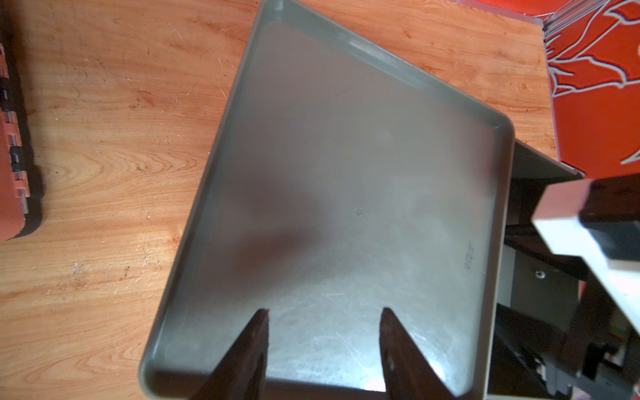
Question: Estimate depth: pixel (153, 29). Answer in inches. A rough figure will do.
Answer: Roughly 12 in.

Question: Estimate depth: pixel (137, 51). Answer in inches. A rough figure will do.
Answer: Roughly 11 in.

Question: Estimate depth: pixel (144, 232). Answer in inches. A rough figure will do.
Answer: Roughly 11 in.

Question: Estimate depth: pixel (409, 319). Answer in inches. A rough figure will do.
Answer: Roughly 6 in.

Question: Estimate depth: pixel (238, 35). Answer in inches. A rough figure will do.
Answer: Roughly 13 in.

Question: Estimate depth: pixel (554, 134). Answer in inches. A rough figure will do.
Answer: Roughly 21 in.

